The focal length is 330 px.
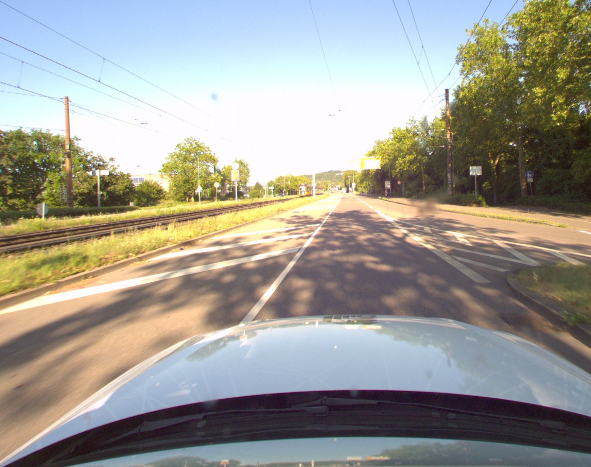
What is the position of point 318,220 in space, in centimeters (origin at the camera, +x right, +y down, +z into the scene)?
(134, -74, 1795)

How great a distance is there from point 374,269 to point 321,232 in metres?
6.16

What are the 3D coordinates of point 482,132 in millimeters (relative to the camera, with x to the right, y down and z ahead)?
(19555, -10222, 30892)

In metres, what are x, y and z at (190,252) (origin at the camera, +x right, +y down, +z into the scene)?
(-2.62, 0.43, 9.18)

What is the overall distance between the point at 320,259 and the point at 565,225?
40.0ft

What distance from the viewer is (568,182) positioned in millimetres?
21521

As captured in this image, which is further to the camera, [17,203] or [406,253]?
[17,203]

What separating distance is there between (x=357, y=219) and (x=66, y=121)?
3324cm

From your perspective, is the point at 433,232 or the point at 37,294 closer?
the point at 37,294

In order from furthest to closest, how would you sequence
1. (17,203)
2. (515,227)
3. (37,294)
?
(17,203) > (515,227) > (37,294)

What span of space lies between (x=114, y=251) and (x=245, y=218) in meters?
8.69

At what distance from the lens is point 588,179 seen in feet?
63.6

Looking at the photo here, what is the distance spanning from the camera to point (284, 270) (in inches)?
266

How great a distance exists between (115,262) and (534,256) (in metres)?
9.12

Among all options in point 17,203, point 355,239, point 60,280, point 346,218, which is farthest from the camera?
point 17,203

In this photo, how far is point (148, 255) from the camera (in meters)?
8.41

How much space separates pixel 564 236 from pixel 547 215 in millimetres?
7451

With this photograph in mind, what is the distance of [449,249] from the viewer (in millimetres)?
8064

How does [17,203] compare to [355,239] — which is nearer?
[355,239]

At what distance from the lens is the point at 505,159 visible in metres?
43.7

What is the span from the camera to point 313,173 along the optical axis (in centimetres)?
5772

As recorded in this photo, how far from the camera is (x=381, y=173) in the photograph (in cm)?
6865

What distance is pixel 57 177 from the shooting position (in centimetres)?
4908
